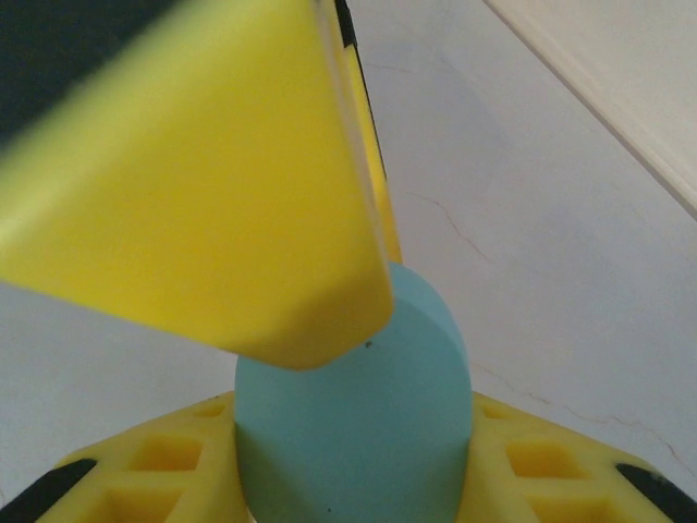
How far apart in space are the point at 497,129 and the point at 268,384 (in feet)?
1.604

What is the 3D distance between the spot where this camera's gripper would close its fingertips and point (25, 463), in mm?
230

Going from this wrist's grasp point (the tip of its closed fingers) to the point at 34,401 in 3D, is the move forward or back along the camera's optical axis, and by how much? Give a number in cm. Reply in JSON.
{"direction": "forward", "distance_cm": 14.9}

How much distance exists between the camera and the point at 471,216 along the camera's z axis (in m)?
0.398

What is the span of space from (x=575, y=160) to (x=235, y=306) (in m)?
0.526

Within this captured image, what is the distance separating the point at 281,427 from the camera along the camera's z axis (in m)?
0.066

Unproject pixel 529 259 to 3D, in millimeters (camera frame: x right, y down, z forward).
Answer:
(164, -2, 382)

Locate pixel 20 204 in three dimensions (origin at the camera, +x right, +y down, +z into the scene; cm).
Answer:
(-2.6, -0.5, 3.4)

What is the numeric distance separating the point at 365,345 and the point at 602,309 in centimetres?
37.4

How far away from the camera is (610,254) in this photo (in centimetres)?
40.7

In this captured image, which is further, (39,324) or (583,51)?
(583,51)

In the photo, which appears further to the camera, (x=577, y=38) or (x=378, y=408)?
(x=577, y=38)

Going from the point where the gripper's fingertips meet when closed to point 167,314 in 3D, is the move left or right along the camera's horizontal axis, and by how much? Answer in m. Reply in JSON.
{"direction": "left", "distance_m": 0.020}

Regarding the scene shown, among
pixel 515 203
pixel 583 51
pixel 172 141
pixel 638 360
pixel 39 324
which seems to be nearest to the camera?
pixel 172 141

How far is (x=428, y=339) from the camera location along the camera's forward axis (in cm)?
6.5

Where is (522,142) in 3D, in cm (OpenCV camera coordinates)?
(19.8, -13.5, 48.1)

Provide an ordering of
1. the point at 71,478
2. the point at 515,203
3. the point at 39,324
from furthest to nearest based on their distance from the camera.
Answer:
1. the point at 515,203
2. the point at 39,324
3. the point at 71,478

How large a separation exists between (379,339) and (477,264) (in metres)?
0.321

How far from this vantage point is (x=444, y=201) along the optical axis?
40.2cm

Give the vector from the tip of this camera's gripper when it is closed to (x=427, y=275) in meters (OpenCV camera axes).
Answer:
(0.065, -0.023, 0.256)

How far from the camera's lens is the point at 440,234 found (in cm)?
37.8

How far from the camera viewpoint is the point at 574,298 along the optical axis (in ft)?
1.208

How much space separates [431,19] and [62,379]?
0.621m

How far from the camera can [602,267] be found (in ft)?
1.298

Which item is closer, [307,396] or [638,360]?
[307,396]

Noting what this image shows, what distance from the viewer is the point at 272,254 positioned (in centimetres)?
4.4

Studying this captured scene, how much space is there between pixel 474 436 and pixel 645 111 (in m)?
0.587
